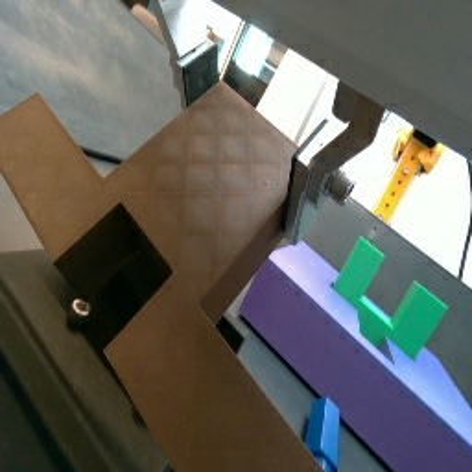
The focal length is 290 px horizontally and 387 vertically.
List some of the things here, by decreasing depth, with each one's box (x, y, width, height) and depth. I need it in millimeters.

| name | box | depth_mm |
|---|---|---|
| green U-shaped block | [334, 238, 114, 122] | 304 |
| purple box | [242, 243, 230, 229] | 223 |
| blue plastic block | [304, 396, 35, 76] | 173 |

